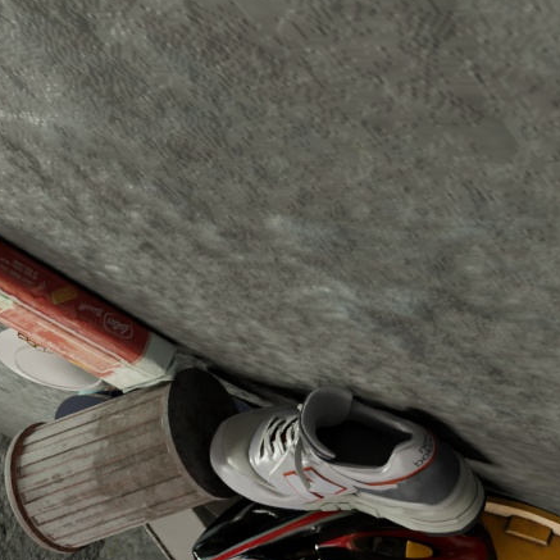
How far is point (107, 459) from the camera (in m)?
1.032
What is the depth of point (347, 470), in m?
0.872
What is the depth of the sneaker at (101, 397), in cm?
121.7
